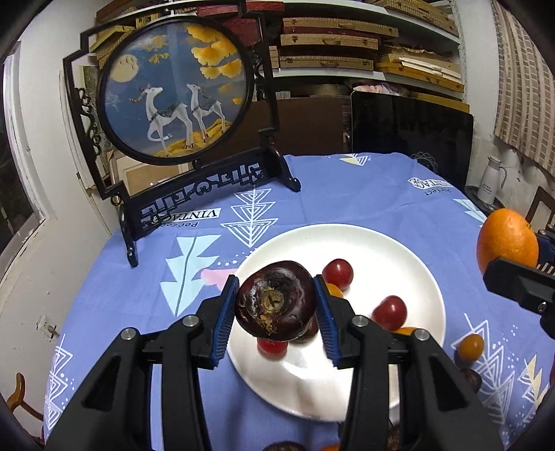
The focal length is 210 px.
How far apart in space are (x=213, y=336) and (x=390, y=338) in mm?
69

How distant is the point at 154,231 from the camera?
39.6 cm

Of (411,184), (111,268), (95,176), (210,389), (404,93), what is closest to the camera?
(210,389)

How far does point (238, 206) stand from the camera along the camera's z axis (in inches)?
17.40

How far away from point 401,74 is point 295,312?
4.403 feet

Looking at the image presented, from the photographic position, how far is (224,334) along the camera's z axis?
0.265 feet

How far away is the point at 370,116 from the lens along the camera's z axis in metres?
0.928

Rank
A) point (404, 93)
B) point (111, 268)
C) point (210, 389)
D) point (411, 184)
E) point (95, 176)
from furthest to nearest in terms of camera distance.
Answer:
point (404, 93), point (411, 184), point (111, 268), point (95, 176), point (210, 389)

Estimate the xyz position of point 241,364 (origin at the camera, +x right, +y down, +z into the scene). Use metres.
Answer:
(-0.031, 0.125, 0.166)

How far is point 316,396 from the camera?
0.152m

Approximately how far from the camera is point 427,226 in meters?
0.321

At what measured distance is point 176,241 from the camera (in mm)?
363

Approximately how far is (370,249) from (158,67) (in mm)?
463

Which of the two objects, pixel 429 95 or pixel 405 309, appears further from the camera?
pixel 429 95

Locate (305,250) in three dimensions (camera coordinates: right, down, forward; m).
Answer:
(0.044, 0.032, 0.299)

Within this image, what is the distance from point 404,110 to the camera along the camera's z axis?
871 mm

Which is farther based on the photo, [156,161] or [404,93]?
[404,93]

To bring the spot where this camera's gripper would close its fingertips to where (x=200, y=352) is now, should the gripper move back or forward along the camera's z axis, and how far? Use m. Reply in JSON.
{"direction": "back", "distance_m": 0.068}

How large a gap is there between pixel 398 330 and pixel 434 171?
4.353ft

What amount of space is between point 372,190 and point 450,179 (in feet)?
3.886

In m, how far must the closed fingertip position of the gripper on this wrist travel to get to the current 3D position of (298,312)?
0.036

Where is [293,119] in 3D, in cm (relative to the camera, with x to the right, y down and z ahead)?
(10.4, -58.1, 103.5)

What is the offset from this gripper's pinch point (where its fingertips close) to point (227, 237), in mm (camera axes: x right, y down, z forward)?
(-80, -19, 231)

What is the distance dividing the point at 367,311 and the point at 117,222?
5.221ft

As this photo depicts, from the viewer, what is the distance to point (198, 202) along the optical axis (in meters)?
0.439

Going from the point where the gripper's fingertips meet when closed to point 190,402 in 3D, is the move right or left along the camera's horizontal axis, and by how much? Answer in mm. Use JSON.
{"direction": "left", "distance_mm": 22}

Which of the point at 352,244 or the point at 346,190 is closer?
the point at 352,244
